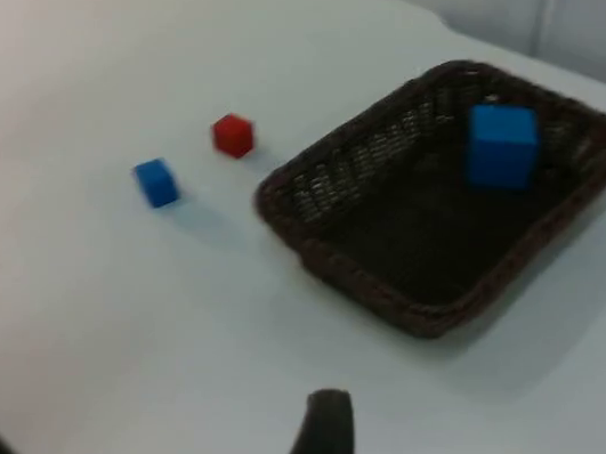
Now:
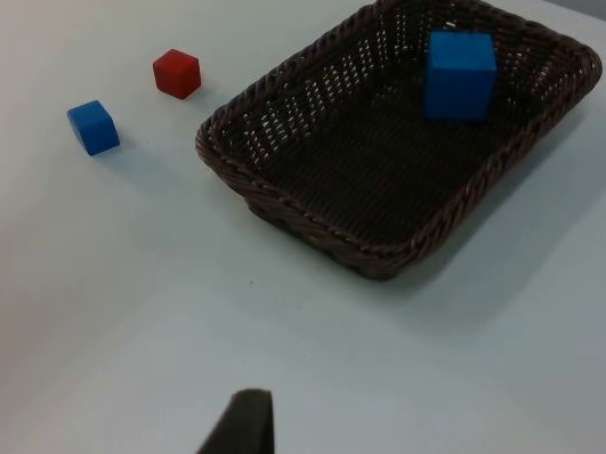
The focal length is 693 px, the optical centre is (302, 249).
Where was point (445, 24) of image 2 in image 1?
[486, 97]
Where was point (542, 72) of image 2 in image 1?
[582, 146]
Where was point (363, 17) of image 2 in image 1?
[408, 91]
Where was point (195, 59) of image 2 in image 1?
[252, 122]
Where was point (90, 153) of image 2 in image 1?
[154, 206]
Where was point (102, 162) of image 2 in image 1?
[164, 215]
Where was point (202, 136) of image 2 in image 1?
[258, 195]
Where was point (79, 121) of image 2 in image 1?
[144, 177]
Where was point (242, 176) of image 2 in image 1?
[295, 234]
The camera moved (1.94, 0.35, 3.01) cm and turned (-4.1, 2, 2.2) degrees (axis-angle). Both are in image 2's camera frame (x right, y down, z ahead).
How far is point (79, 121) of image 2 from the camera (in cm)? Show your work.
Match in image 1: (144, 177)
Lens distortion: small
Without the rotation = (144, 177) rotated by (4.1, -2, -2.2) degrees = (113, 132)
Disparity in x = 113 - 79 = 34 px
Pixels from centre = 113 - 302 = -189 px
Depth = (focal length × move right - pixels from centre × move ahead) / disparity = (693 × 1.94 - (-189) × 3.01) / 34 = (1344.42 - (-568.89)) / 34 = 1913.31 / 34 = 56.3 cm
